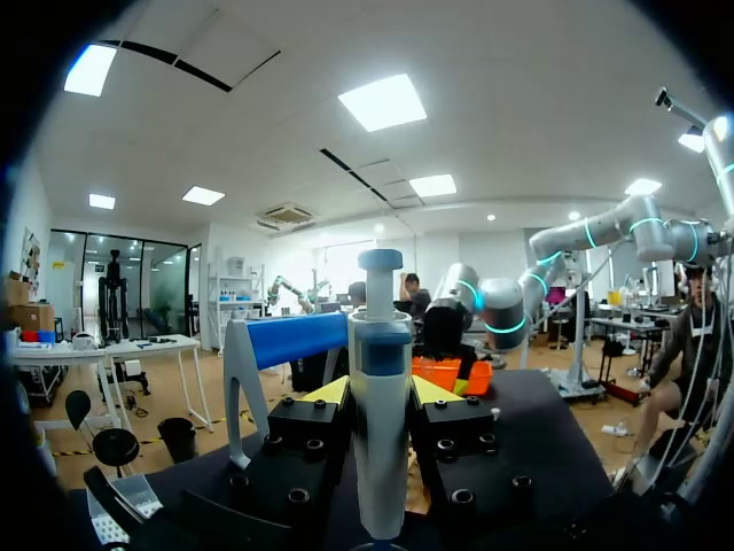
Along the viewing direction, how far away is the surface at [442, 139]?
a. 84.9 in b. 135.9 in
a
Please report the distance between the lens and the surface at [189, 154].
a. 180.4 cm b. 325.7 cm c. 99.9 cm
a
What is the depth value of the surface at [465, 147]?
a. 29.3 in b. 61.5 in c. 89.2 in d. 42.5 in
c
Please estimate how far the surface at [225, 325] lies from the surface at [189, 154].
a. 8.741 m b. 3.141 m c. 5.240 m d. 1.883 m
b
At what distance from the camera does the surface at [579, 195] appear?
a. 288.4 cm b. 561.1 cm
a
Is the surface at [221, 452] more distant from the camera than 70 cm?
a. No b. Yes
a
